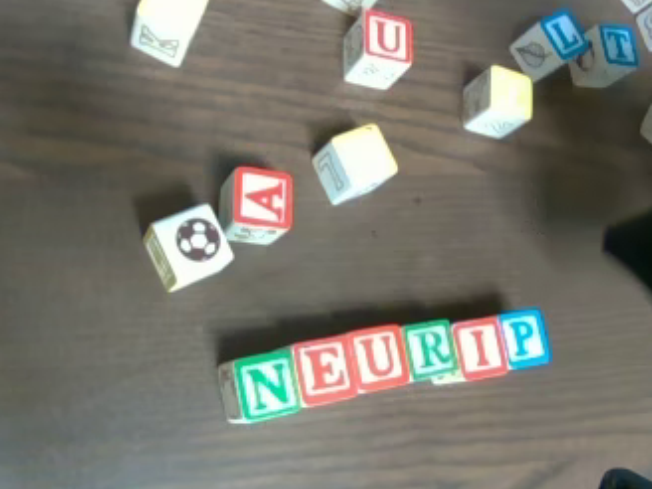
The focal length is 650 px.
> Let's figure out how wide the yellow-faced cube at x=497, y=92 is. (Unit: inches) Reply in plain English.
In reality, the yellow-faced cube at x=497, y=92 is 1.6 in wide.
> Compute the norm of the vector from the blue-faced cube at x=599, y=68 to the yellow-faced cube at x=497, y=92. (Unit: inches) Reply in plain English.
From the blue-faced cube at x=599, y=68 to the yellow-faced cube at x=497, y=92 it is 3.9 in.
